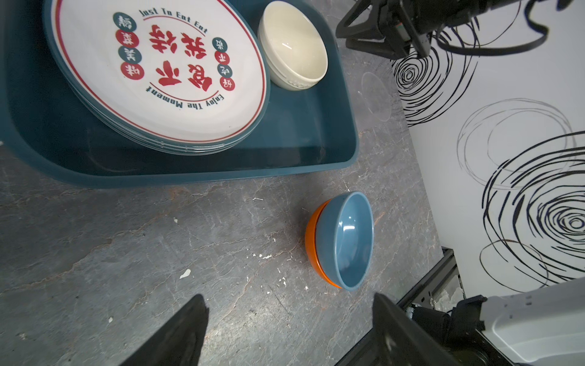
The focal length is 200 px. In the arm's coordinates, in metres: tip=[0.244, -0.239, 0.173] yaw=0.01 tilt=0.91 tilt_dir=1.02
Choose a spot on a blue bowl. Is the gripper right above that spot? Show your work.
Blue bowl: pixel (344, 237)
Going straight down, the gripper lands at: (203, 270)
Error right in the image: about 0.190 m
Error up in the image: about 0.036 m
Image right, in the arm's axes = (cos(yaw), sin(yaw)) = (cos(0.01), sin(0.01)) = (1.000, 0.010)
Image up, in the arm's axes = (-sin(yaw), cos(yaw)) = (-0.010, 1.000)
Move = error right * image right + error up * image up = 0.190 * (1.000, 0.010) + 0.036 * (-0.010, 1.000) = (0.190, 0.038) m
Goal = tip + move = (0.244, -0.239) + (0.190, 0.038) = (0.434, -0.201) m
Length of the move = sqrt(0.190^2 + 0.038^2) = 0.194 m
Lined up (within 0.02 m)? 0.194 >= 0.02, so no
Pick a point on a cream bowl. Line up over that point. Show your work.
Cream bowl: pixel (289, 37)
Going straight down, the gripper lands at: (203, 270)
Error right in the image: about 0.088 m
Error up in the image: about 0.327 m
Image right, in the arm's axes = (cos(yaw), sin(yaw)) = (cos(0.01), sin(0.01)) = (1.000, 0.010)
Image up, in the arm's axes = (-sin(yaw), cos(yaw)) = (-0.010, 1.000)
Move = error right * image right + error up * image up = 0.088 * (1.000, 0.010) + 0.327 * (-0.010, 1.000) = (0.085, 0.328) m
Goal = tip + move = (0.244, -0.239) + (0.085, 0.328) = (0.329, 0.089) m
Length of the move = sqrt(0.085^2 + 0.328^2) = 0.339 m
Lined up already (within 0.02 m)? 0.339 >= 0.02, so no
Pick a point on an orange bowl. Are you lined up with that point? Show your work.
Orange bowl: pixel (311, 226)
Going straight down, the gripper lands at: (203, 270)
Error right in the image: about 0.117 m
Error up in the image: about 0.047 m
Image right, in the arm's axes = (cos(yaw), sin(yaw)) = (cos(0.01), sin(0.01)) = (1.000, 0.010)
Image up, in the arm's axes = (-sin(yaw), cos(yaw)) = (-0.010, 1.000)
Move = error right * image right + error up * image up = 0.117 * (1.000, 0.010) + 0.047 * (-0.010, 1.000) = (0.117, 0.048) m
Goal = tip + move = (0.244, -0.239) + (0.117, 0.048) = (0.361, -0.191) m
Length of the move = sqrt(0.117^2 + 0.048^2) = 0.126 m
Lined up (within 0.02 m)? 0.126 >= 0.02, so no
